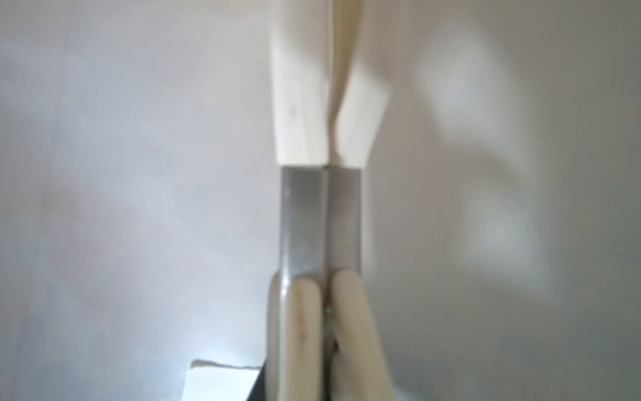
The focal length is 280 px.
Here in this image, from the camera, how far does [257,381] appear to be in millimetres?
71

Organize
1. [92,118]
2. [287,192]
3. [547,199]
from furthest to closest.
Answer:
1. [92,118]
2. [547,199]
3. [287,192]

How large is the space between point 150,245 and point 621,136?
0.556ft

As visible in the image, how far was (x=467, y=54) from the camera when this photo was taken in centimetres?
8.2

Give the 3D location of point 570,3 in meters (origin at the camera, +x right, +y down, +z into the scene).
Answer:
(0.067, -0.049, 0.075)

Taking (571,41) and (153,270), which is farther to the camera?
(153,270)

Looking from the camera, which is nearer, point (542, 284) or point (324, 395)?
point (324, 395)

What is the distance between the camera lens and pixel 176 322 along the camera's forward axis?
127 millimetres

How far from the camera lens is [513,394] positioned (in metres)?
0.103

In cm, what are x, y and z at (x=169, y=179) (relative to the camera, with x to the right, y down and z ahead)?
(-6.3, -0.8, 11.4)

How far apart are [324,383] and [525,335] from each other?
0.074 meters

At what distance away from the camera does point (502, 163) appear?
0.087 m

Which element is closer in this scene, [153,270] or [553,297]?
[553,297]

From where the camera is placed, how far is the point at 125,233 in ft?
0.408

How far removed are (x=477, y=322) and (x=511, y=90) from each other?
0.072 m

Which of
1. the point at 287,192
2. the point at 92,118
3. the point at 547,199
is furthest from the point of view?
the point at 92,118

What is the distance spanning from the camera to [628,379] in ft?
0.307

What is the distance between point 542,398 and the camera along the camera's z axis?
101mm

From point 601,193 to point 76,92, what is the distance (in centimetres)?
19.5

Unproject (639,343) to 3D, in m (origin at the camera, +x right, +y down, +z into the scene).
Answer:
(0.100, 0.042, 0.090)

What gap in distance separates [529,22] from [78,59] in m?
0.163

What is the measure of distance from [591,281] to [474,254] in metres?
0.034

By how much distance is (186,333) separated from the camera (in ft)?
0.417
